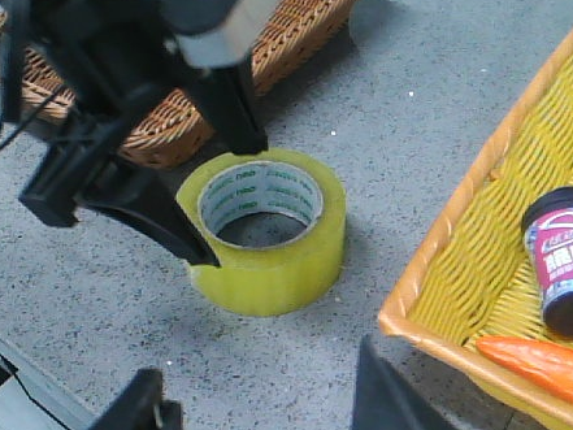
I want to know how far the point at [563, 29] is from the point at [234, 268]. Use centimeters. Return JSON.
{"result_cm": 43.2}
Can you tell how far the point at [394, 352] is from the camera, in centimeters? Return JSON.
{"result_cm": 38.5}
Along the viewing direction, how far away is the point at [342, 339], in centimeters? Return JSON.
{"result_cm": 39.3}
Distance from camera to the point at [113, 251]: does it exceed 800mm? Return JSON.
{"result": false}
